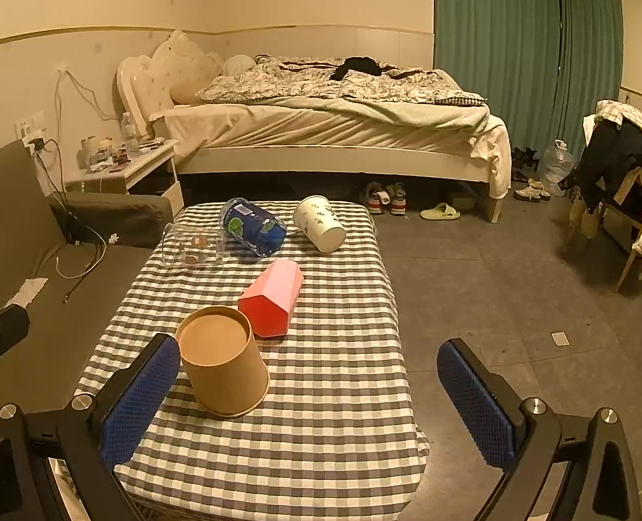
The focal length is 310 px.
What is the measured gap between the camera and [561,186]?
1.440m

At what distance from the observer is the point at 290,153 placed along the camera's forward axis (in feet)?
4.799

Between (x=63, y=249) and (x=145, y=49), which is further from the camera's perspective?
(x=145, y=49)

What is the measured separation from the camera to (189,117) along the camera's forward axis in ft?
4.575

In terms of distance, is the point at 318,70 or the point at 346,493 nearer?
the point at 346,493

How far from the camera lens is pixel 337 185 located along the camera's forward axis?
181.1cm

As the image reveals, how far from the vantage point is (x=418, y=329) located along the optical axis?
40.81 inches

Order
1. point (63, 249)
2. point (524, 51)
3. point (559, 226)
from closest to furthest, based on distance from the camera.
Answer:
1. point (63, 249)
2. point (559, 226)
3. point (524, 51)

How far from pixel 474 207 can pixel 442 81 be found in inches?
36.57

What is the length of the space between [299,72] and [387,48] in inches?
42.07

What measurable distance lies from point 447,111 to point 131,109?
162.3 cm

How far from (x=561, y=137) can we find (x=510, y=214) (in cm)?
195.0

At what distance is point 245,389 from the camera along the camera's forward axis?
272 mm

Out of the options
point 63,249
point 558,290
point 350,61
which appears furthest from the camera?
point 350,61

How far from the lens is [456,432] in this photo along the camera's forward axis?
0.716 meters

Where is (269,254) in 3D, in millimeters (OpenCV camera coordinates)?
(-84, -9, 502)

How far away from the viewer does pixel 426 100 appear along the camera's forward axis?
4.404 feet

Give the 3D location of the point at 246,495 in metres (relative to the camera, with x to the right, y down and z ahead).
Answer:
(-0.064, 0.211, 0.211)

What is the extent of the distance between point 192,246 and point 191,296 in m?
0.101

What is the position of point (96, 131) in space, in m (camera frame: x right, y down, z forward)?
(-1.122, -0.638, 1.148)

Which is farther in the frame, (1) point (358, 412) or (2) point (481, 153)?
(2) point (481, 153)

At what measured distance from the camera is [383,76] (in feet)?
6.039

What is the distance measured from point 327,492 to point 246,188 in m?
1.804
